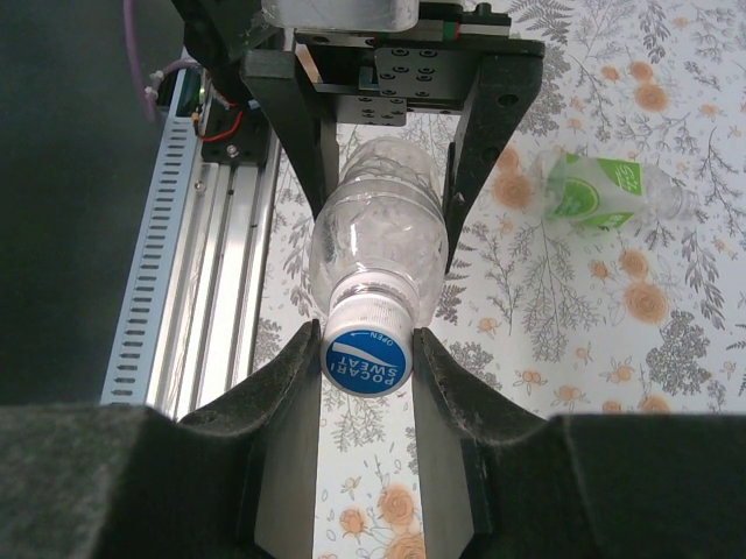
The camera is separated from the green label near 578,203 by 17.1 in.
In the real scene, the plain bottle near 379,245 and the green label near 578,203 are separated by 13.0 in, point to point.
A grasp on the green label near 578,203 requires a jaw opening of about 1.3 in.
